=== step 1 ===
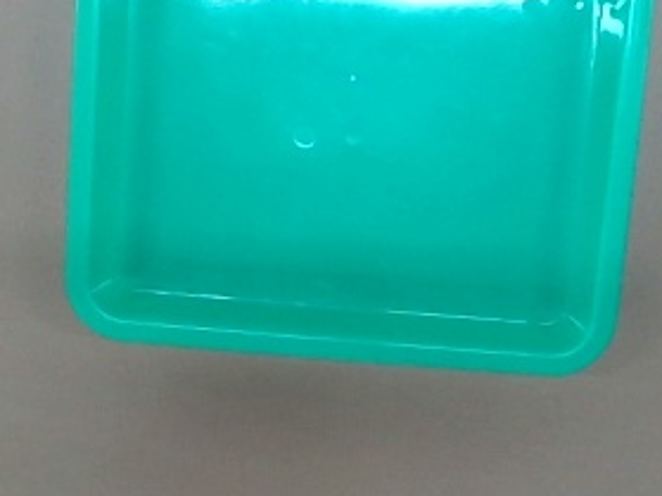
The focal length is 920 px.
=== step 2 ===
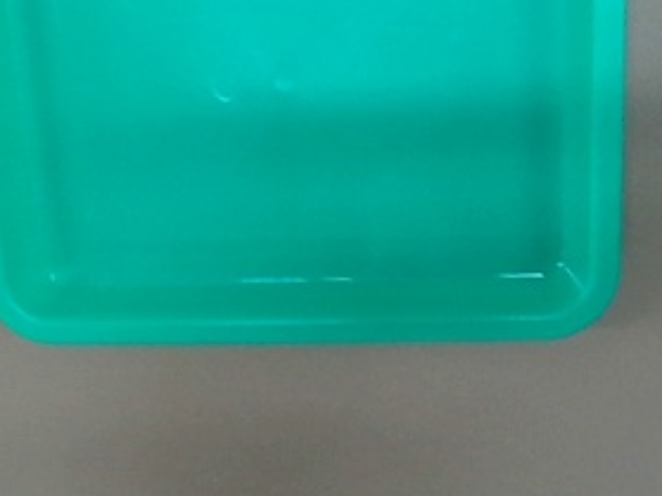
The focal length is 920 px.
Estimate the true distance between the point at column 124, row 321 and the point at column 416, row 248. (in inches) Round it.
6 inches

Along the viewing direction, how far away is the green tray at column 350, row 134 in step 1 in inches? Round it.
22 inches

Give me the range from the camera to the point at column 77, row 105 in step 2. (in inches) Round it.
19 inches

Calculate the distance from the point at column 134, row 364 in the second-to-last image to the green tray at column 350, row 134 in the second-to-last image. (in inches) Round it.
8 inches

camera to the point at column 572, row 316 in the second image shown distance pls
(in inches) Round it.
18 inches

